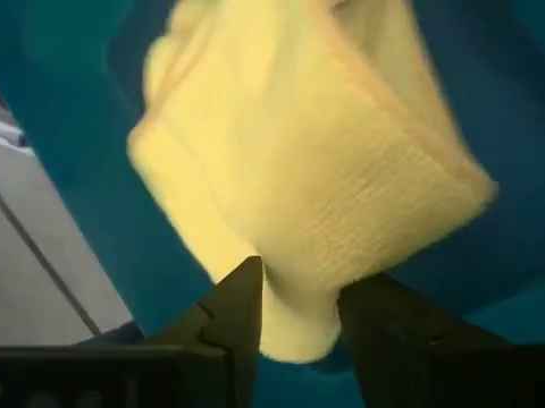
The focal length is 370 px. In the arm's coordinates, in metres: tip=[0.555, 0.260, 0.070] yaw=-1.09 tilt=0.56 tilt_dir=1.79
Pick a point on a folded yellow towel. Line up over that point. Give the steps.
Folded yellow towel: pixel (309, 170)
Where the gripper would land: (298, 268)
Offset right in the picture: about 0.006 m
Offset up in the picture: about 0.031 m
Picture right, in the arm's axes = (cos(yaw), sin(yaw)) = (cos(-1.09), sin(-1.09)) = (0.462, -0.887)
Picture up, in the arm's axes = (-sin(yaw), cos(yaw)) = (0.887, 0.462)
Move = offset right * picture right + offset up * picture up = 0.006 * (0.462, -0.887) + 0.031 * (0.887, 0.462) = (0.030, 0.009) m
New position = tip + move = (0.555, 0.260) + (0.030, 0.009) = (0.585, 0.269) m
Distance to move = sqrt(0.030^2 + 0.009^2) = 0.031 m
Lined up before moving (within 0.02 m)? 0.031 >= 0.02, so no
